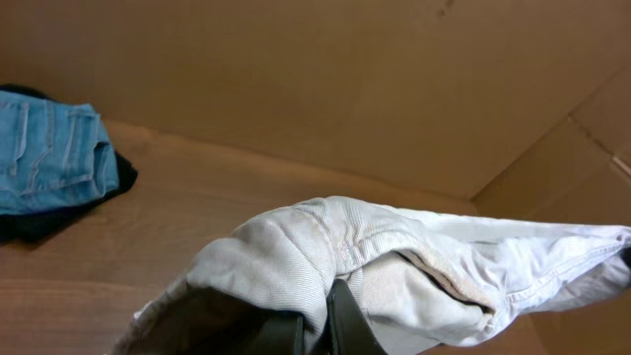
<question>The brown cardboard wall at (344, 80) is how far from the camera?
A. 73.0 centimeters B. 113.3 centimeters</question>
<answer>A</answer>
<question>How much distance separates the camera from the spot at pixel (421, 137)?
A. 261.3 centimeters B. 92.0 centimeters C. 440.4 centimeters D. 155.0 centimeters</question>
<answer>B</answer>
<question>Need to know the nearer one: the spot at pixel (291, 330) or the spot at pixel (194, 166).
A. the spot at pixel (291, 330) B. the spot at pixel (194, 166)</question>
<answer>A</answer>
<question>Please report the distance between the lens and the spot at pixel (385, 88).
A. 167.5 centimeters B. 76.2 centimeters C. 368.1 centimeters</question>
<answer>B</answer>
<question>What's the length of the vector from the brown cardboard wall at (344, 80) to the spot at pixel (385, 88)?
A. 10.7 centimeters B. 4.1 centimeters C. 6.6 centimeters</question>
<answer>A</answer>
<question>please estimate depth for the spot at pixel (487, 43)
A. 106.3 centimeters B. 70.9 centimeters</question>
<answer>B</answer>
